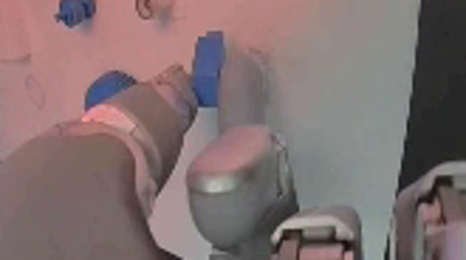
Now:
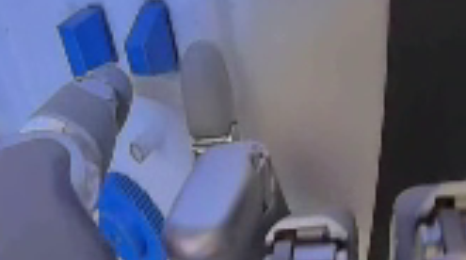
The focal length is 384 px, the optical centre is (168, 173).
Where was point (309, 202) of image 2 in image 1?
[345, 40]
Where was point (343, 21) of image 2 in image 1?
out of view
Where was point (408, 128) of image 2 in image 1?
out of view
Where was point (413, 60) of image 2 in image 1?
out of view
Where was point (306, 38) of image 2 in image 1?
out of view
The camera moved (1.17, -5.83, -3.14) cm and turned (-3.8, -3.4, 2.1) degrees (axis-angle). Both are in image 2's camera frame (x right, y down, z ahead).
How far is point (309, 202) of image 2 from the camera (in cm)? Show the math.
Match in image 1: (345, 40)
Lens distortion: too large to triangulate
Estimated depth ≈ 15.1 cm
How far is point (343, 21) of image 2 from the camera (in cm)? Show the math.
Match in image 1: out of view, so can't triangulate
Estimated depth ≈ 10.5 cm
